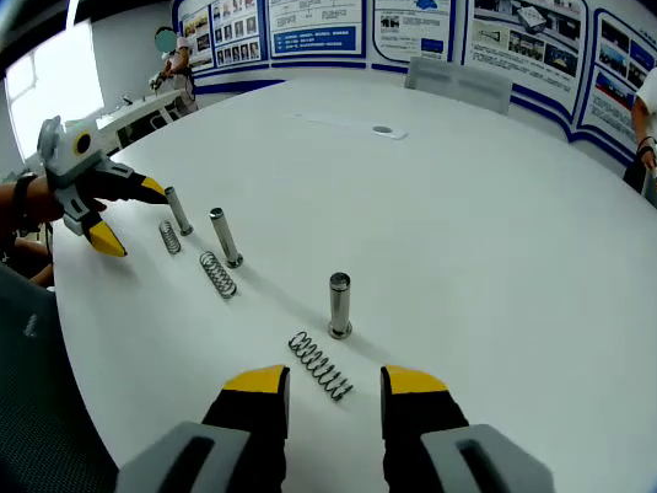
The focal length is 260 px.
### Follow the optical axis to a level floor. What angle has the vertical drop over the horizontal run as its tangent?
45 deg

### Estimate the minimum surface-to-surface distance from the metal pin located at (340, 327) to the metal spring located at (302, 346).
13 mm

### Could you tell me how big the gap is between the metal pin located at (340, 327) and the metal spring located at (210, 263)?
81 mm

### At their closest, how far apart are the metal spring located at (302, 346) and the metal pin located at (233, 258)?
88 mm

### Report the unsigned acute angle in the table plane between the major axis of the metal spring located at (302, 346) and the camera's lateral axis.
52 deg

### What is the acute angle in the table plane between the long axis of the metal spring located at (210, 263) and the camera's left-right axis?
47 deg

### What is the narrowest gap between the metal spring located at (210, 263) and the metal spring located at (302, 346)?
63 mm

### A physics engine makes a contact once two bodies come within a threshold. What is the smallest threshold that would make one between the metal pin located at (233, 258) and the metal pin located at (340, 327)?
103 mm

